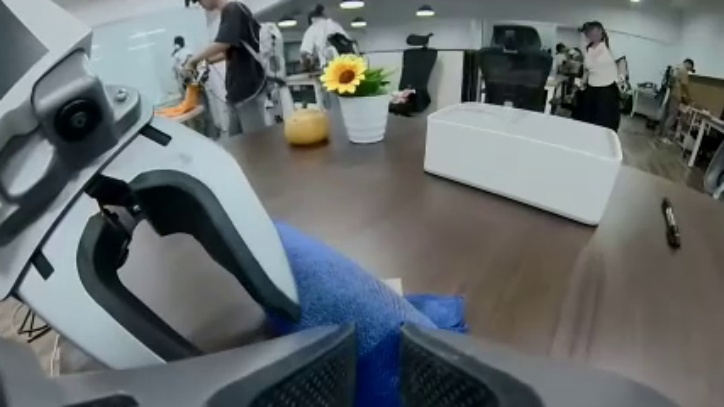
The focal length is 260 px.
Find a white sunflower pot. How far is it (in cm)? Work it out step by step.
Location: (362, 112)
Edge pixels: (342, 121), (386, 117)
Span in pixels = √((386 - 342)² + (121 - 117)²) = 44 px
Real span ≈ 9.0 cm
Distance from the camera = focal length × real span / span in pixels = 260 × 9.0 / 44 = 53.2 cm
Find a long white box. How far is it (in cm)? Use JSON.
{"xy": [555, 165], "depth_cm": 26.0}
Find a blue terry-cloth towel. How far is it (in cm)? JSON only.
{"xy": [336, 290], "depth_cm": 11.4}
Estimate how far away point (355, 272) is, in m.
0.13
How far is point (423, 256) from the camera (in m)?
0.23
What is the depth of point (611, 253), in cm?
21.5
